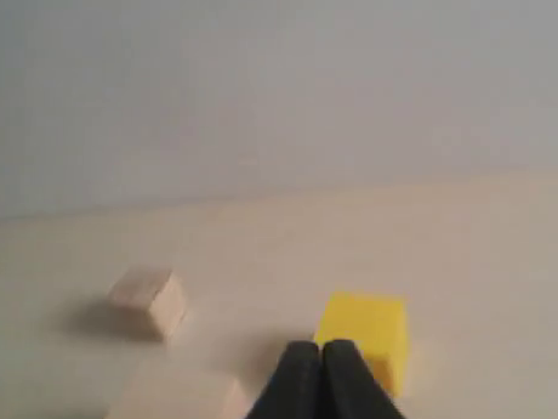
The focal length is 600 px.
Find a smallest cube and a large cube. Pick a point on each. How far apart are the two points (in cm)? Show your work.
Smallest cube: at (149, 296), depth: about 53.9 cm
Large cube: at (370, 321), depth: about 45.9 cm
Difference in the image plane: about 19.1 cm
Depth difference = 53.9 - 45.9 = 8.0 cm
Total distance = sqrt(difference in the image plane^2 + depth difference^2) = sqrt(19.1^2 + 8.0^2) = 20.7 cm
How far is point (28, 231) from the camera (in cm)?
74.3
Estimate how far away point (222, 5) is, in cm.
57.5
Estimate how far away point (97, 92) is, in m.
0.65
